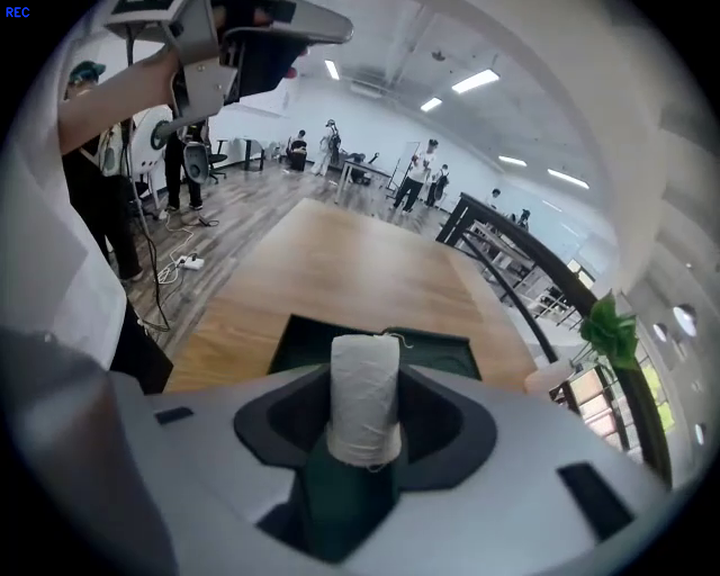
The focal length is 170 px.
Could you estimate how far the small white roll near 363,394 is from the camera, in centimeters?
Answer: About 9.1 cm
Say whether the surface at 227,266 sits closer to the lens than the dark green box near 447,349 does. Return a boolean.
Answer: False
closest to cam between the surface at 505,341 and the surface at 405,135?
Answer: The surface at 505,341
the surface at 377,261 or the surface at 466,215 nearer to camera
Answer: The surface at 377,261
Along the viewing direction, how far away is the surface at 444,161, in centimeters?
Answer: About 472.2 cm
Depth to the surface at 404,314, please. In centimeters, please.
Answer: About 35.1 cm
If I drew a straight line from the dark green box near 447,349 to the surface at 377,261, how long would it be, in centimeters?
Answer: About 29.9 cm
